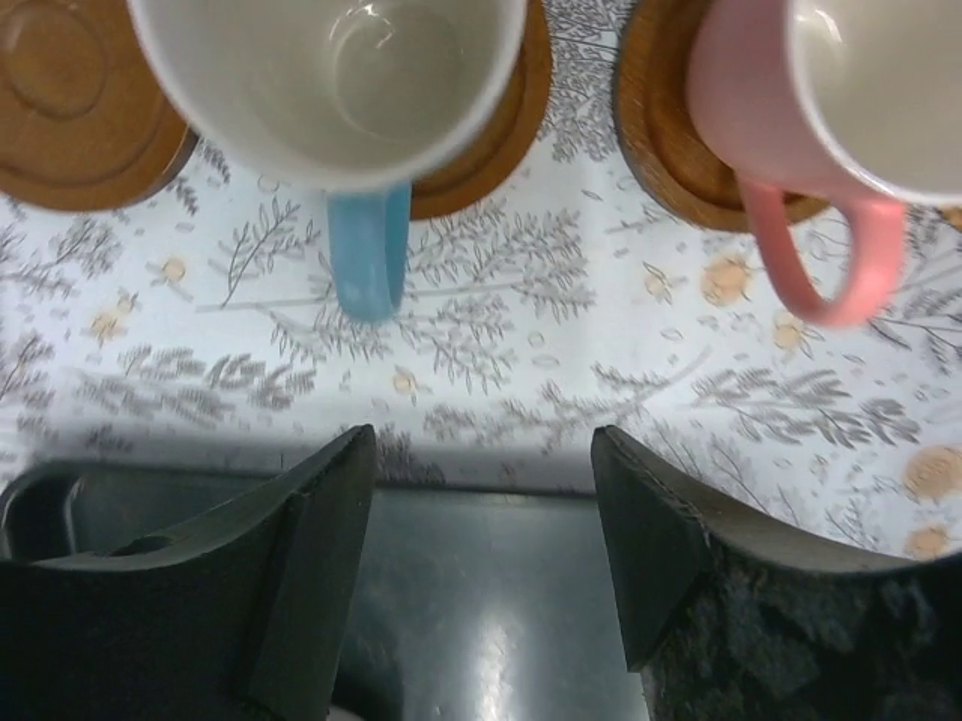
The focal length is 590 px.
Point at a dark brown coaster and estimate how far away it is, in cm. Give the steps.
Location: (456, 187)
Edges: (441, 215), (549, 42)
Apparent size = √((549 − 441)² + (215 − 42)²) = 204 px
Real size ≈ 7.4 cm
Distance from the camera = focal length × real size / apparent size = 590 × 7.4 / 204 = 21.4 cm
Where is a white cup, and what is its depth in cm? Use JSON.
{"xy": [346, 98], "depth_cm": 21.9}
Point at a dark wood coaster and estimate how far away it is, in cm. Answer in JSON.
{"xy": [95, 138], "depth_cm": 22.3}
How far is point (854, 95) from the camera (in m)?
0.203
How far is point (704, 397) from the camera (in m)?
0.264
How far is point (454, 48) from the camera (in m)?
0.215
